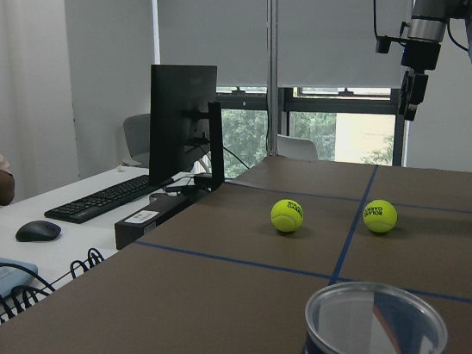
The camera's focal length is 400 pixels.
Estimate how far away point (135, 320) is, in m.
0.554
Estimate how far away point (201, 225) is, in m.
0.875
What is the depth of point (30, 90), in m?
2.205
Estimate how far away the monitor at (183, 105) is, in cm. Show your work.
Real size ≈ 30.5 cm
Edges: (182, 170), (184, 65)
Size in the image = √((184 − 182)² + (170 − 65)²) = 105 px
Depth = focal length × real size / size in the image = 400 × 30.5 / 105 = 116.2 cm
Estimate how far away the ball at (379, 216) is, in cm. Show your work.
Real size ≈ 6.8 cm
Edges: (363, 216), (396, 216)
Size in the image = 396 − 363 = 33 px
Depth = focal length × real size / size in the image = 400 × 6.8 / 33 = 82.4 cm
